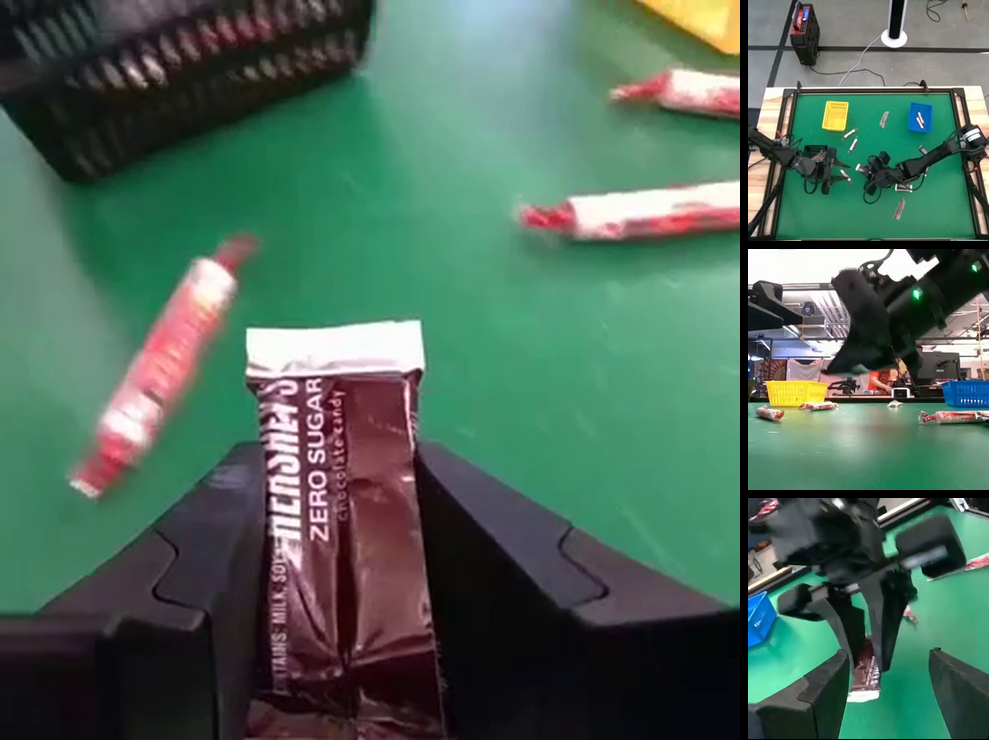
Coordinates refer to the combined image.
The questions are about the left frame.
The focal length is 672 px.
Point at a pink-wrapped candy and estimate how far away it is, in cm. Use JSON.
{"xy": [161, 368], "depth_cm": 18.9}
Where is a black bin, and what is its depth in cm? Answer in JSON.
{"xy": [167, 60], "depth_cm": 22.6}
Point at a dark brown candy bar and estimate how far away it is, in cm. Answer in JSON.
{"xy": [333, 445], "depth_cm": 10.4}
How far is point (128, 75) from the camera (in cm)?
22.3
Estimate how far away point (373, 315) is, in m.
0.20
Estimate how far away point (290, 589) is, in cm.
9.5
